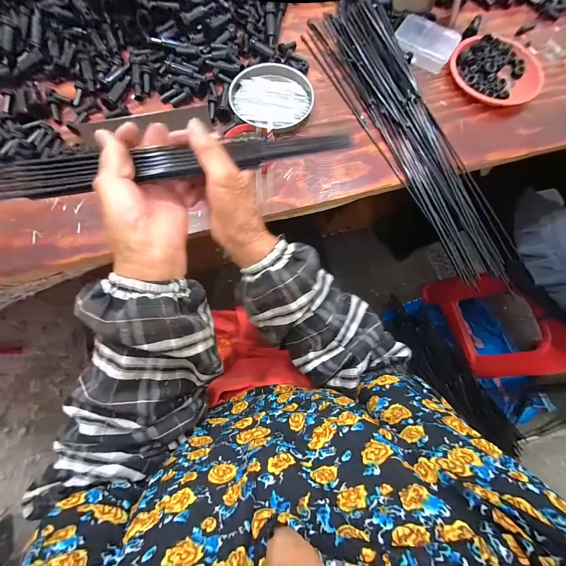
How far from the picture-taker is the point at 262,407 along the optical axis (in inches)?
11.42

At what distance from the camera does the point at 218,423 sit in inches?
10.92

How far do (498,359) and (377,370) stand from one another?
2.932 feet

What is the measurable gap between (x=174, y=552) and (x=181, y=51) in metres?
0.63

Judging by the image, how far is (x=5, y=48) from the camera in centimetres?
42.3

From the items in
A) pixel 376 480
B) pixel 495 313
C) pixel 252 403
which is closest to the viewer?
pixel 376 480

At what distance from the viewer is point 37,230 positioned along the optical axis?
37.1 cm

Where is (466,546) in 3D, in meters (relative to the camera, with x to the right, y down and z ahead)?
(0.091, 0.131, 0.129)

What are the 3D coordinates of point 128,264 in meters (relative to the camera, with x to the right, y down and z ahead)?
(-0.129, -0.015, 0.217)

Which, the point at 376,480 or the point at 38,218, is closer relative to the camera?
the point at 376,480

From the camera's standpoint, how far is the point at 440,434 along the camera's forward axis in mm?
195

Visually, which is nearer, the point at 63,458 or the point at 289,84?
the point at 63,458

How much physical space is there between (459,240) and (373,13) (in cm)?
43.6

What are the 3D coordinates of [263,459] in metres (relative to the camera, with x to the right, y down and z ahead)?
(-0.015, 0.136, 0.199)

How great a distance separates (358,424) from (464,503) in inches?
2.83

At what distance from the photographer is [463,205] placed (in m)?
0.40

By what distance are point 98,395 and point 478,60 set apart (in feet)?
2.38

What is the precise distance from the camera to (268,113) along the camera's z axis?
0.42 meters

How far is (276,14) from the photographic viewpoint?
18.41 inches

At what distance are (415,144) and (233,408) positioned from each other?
1.553 feet

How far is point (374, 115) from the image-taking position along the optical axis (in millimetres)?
434

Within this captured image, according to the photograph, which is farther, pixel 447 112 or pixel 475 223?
pixel 447 112

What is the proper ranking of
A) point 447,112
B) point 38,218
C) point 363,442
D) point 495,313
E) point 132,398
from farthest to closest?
point 495,313 → point 447,112 → point 38,218 → point 132,398 → point 363,442
